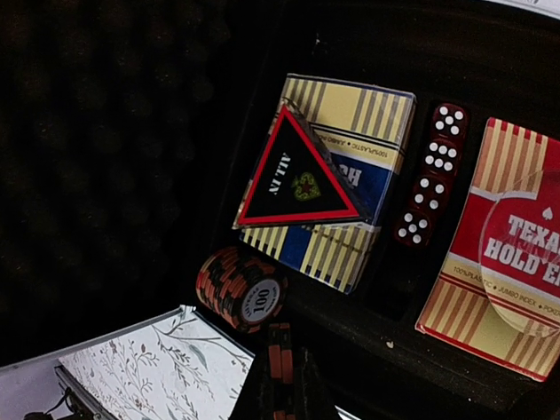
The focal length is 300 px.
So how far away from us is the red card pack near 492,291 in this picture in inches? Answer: 3.6
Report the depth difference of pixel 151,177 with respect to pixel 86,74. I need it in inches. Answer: 2.0
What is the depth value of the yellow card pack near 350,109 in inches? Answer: 5.0
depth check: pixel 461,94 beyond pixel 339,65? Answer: No.
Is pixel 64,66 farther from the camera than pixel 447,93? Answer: No.
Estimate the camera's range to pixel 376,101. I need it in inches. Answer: 4.7
